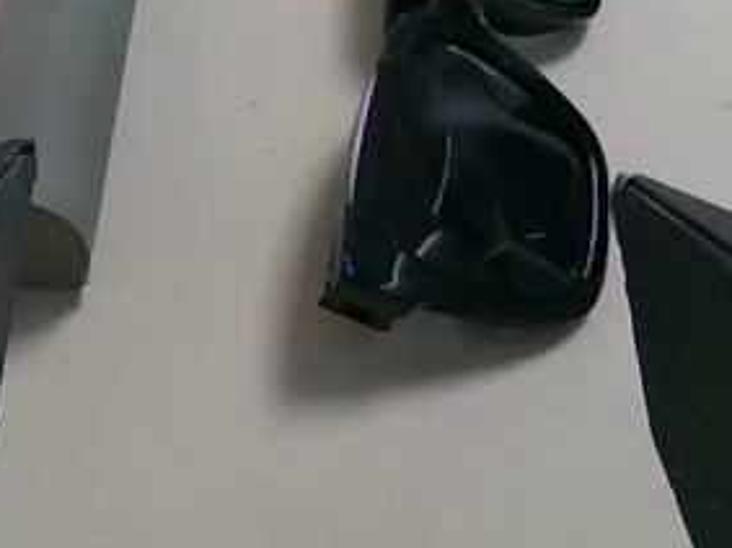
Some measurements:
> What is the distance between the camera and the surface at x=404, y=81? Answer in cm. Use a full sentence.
Measured from the camera, the surface at x=404, y=81 is 19.7cm away.
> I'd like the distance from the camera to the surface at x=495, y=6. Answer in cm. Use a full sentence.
In this image, the depth of the surface at x=495, y=6 is roughly 22.4cm.
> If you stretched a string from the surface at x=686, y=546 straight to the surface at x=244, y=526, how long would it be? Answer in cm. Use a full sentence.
The surface at x=686, y=546 and the surface at x=244, y=526 are 7.0cm apart.
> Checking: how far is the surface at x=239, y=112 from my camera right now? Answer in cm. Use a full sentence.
Looking through the camera, the surface at x=239, y=112 is about 21.7cm away.
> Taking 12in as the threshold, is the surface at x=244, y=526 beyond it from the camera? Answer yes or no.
No.
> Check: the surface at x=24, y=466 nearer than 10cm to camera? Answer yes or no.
No.
